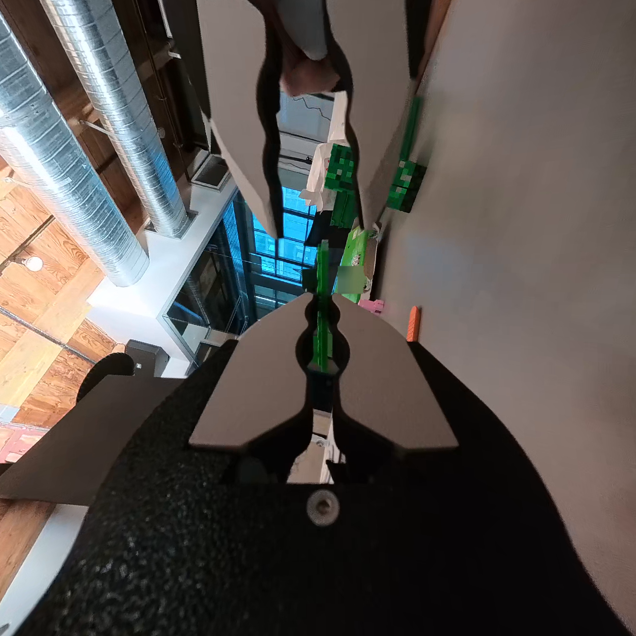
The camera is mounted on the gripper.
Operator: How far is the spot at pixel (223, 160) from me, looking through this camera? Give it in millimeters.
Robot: Approx. 4123 millimeters.
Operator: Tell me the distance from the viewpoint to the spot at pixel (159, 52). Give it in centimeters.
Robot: Approx. 294.0 centimeters.
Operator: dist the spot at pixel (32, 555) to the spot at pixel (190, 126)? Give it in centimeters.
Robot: Approx. 544.5 centimeters.
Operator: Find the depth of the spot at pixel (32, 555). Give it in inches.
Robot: Approx. 114.3 inches.
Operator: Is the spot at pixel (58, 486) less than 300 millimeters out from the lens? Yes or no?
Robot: No.
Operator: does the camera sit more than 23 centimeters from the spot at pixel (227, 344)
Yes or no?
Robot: No.
